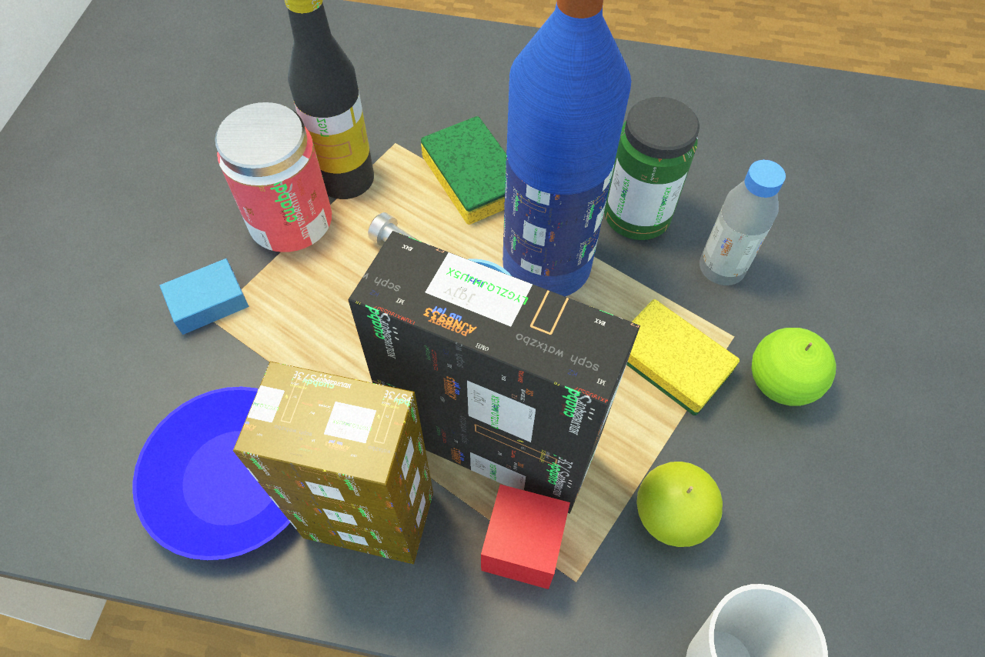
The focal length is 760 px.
[INFO] camera-to-block at [203, 296] distance (mm): 702
[INFO] camera depth of the sponge at [679, 358] (mm): 675
[INFO] the jar at [651, 167] range from camera (mm): 671
